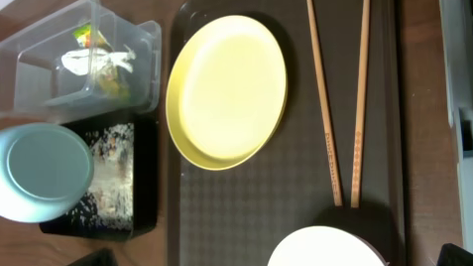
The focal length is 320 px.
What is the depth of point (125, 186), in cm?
49.6
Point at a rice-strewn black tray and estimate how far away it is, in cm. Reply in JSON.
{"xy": [73, 223], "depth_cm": 57.2}
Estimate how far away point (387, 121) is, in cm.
29.7
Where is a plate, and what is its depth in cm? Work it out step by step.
Pixel: (226, 93)
Opposite edges: (226, 17), (226, 168)
Size in pixels = 168 - 17 = 151 px
Actual size ~ 18.1 cm
Distance = focal length * actual size / size in pixels = 320 * 18.1 / 151 = 38.4 cm
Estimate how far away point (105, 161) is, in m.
0.530
